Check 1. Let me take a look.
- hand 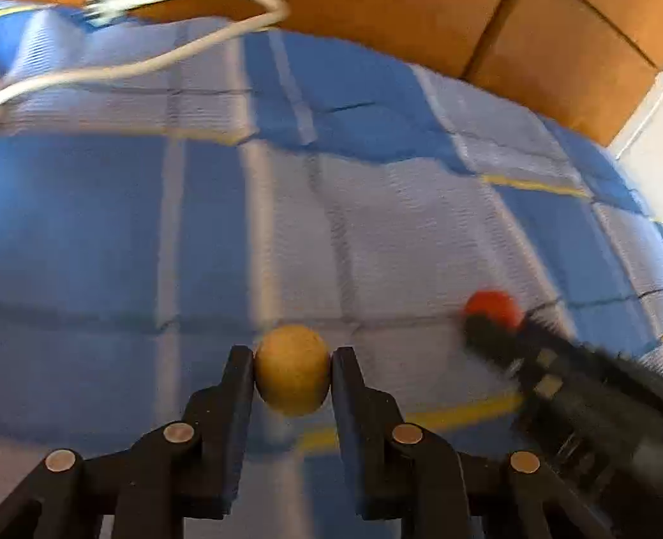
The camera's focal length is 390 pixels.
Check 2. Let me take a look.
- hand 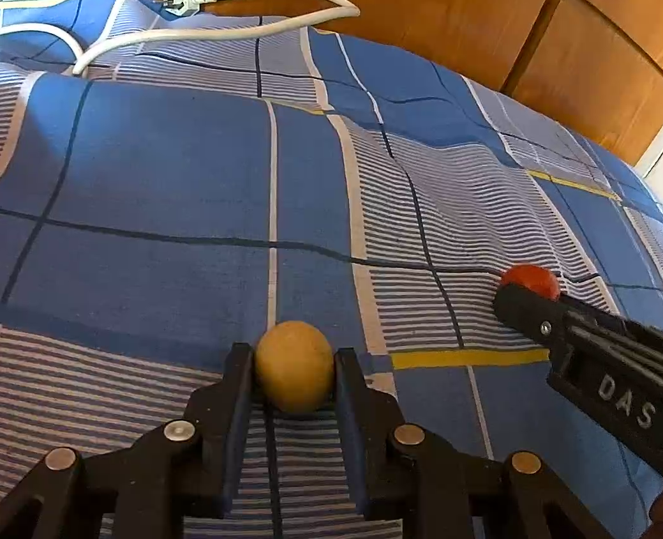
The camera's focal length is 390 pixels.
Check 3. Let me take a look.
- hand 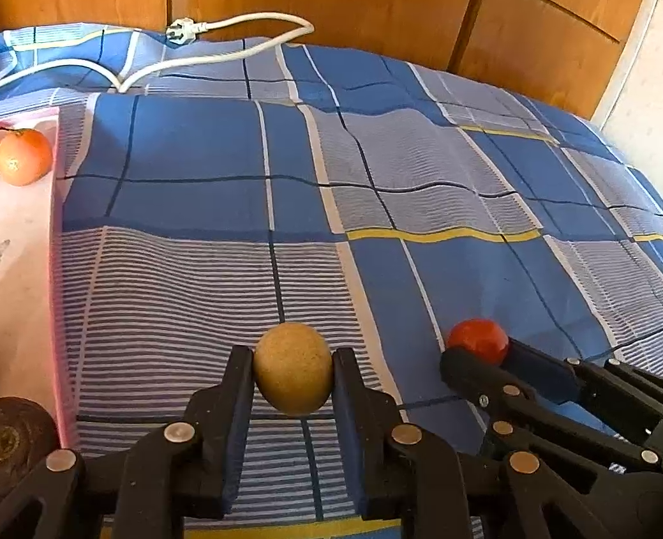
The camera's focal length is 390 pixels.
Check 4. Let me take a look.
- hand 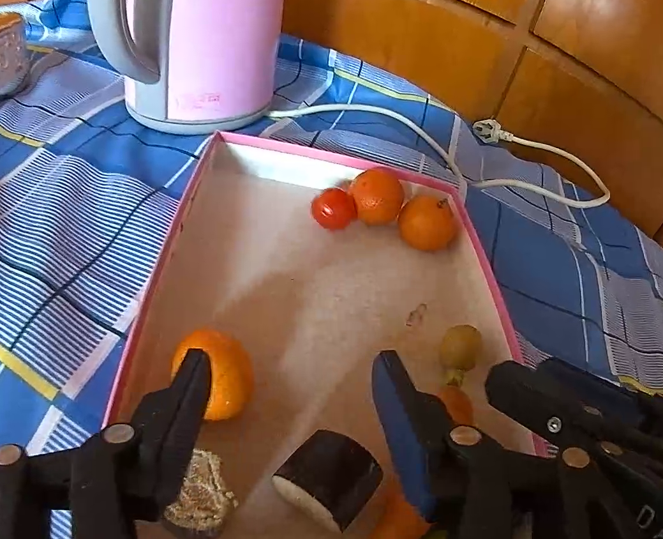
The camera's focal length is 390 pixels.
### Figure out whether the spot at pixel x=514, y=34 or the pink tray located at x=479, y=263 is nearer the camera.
The pink tray located at x=479, y=263.

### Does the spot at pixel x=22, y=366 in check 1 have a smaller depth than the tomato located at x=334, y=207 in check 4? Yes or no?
Yes.

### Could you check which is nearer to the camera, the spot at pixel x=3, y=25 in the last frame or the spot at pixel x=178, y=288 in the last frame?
The spot at pixel x=178, y=288 in the last frame.

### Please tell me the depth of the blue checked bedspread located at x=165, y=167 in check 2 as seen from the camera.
0.155 m.

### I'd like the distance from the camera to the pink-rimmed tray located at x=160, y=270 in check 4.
0.169 m.

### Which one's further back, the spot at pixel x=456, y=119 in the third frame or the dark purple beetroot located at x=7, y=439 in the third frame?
The spot at pixel x=456, y=119 in the third frame.

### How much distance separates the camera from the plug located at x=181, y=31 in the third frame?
0.364 m.

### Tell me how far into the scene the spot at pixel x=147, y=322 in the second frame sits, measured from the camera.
0.117 m.

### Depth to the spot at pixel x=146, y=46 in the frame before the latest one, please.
0.335 m.

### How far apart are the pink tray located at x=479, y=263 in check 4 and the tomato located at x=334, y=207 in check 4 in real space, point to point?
0.102 m.

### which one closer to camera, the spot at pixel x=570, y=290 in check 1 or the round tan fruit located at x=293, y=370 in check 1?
The round tan fruit located at x=293, y=370 in check 1.

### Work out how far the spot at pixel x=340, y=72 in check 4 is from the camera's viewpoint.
0.431 m.

